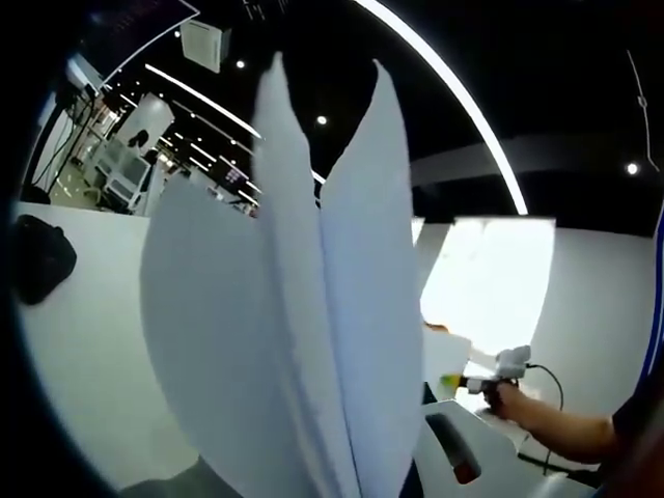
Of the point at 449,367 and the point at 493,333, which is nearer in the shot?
the point at 449,367

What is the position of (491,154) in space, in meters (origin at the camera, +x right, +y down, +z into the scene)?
(1.517, -1.042, 1.866)

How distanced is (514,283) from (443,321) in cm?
107.4

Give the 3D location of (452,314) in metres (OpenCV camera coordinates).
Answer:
(1.340, 0.864, 2.602)

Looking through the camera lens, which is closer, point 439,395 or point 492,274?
point 439,395

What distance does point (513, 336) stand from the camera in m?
1.82

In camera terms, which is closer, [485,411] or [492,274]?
[485,411]

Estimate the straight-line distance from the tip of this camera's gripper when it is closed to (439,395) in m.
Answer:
0.42

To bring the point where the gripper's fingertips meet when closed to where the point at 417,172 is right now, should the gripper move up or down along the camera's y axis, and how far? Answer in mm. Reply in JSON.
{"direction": "up", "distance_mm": 1162}

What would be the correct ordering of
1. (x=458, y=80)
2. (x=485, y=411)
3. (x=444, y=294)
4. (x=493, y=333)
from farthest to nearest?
(x=444, y=294) → (x=493, y=333) → (x=458, y=80) → (x=485, y=411)

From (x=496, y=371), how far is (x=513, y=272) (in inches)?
99.87

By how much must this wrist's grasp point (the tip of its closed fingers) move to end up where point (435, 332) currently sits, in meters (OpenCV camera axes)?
(0.193, 0.139, 0.327)

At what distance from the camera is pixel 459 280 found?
9.143 ft

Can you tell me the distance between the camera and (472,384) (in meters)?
0.34

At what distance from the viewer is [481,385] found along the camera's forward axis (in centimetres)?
32.0

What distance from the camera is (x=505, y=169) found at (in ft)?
5.38

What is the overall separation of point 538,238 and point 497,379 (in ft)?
9.14

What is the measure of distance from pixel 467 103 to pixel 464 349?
5.845ft

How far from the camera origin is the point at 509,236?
243.6cm

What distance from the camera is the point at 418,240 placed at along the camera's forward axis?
3706mm

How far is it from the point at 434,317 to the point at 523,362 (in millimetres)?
2716

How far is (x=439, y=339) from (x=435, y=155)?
2.58m

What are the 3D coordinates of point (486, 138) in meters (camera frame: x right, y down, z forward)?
(1.194, -0.990, 1.496)

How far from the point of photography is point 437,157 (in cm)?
244.2

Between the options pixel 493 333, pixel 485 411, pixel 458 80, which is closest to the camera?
pixel 485 411

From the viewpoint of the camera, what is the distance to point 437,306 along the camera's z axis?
285.0 cm
